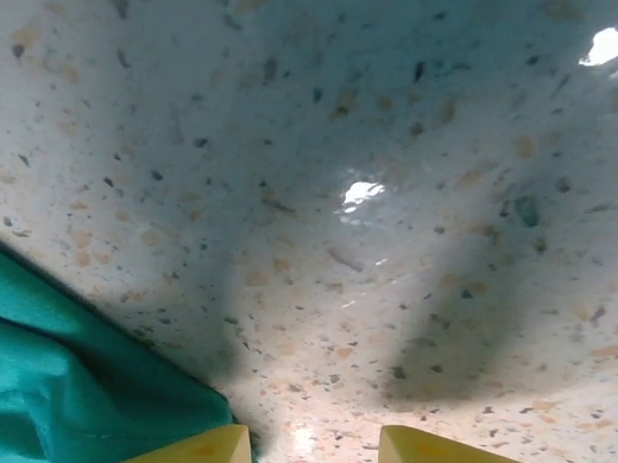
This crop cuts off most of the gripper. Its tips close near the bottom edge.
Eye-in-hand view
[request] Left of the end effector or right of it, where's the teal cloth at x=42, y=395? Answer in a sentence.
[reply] Compared with the jaws, the teal cloth at x=42, y=395 is off to the left.
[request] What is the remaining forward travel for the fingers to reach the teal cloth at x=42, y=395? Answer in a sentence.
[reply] Ignoring sideways offset, the teal cloth at x=42, y=395 is ahead of the fingertips along the gripper's pointing direction by 0.5 inches.
